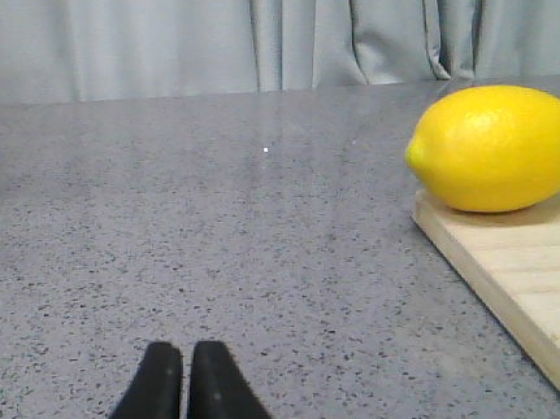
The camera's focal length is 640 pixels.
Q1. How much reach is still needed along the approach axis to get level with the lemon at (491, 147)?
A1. 19.5 centimeters.

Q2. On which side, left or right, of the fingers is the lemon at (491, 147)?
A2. Right.

